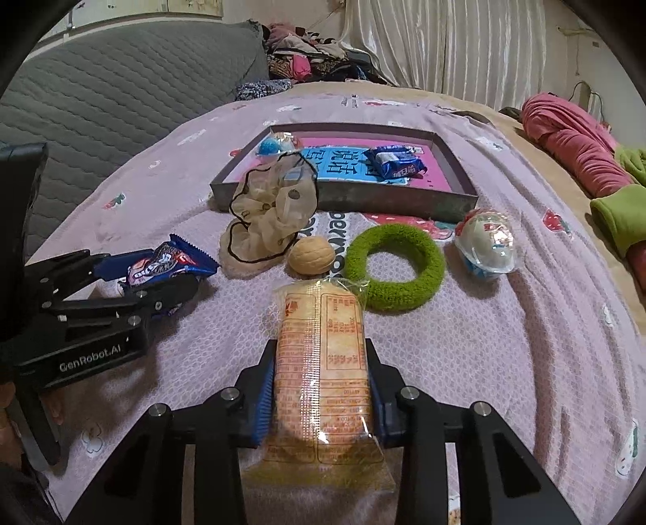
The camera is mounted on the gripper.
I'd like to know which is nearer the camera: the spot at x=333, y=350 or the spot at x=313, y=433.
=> The spot at x=313, y=433
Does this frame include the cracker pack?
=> Yes
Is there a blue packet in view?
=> Yes
